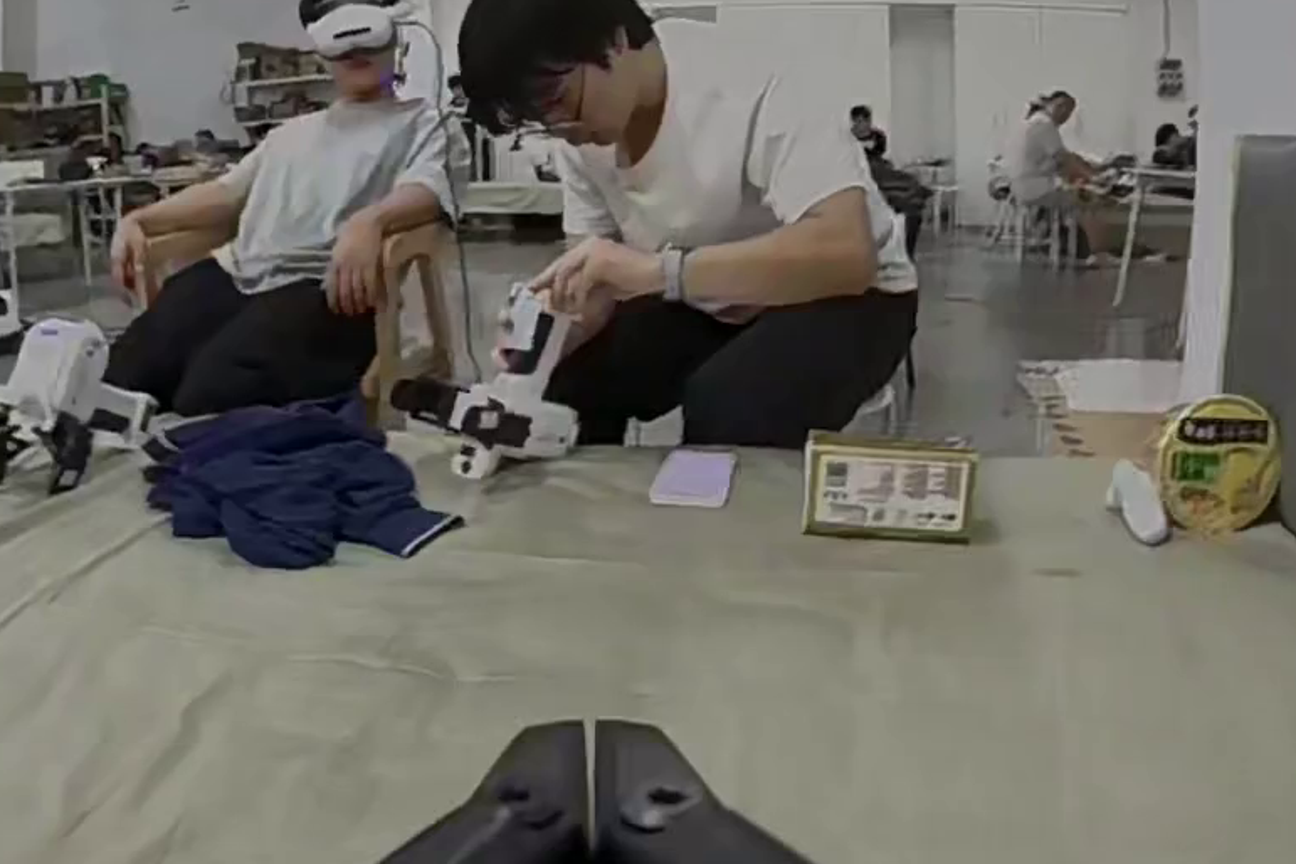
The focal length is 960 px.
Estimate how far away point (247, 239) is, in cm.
164.3
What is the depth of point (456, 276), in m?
1.853
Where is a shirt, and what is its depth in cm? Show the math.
Position in the image: (343, 155)
Edge pixels: (238, 221), (446, 151)
Span in pixels = sqrt((446 - 238)**2 + (221 - 151)**2) = 219 px
Actual span ~ 41.7 cm
Distance = focal length * actual span / span in pixels = 960 * 41.7 / 219 = 182.8 cm
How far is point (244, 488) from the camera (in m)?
0.846
